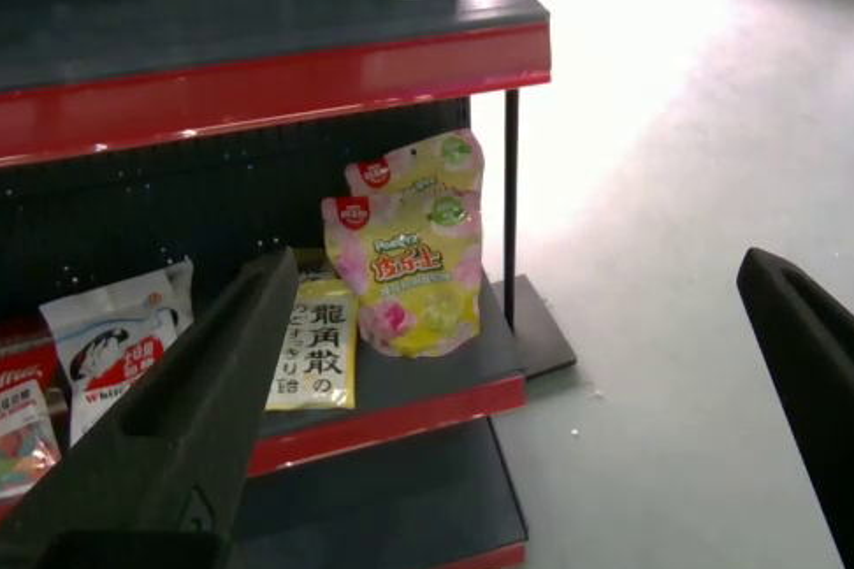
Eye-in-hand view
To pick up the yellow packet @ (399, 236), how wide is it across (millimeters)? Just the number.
157
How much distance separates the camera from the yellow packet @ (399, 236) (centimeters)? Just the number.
62.5
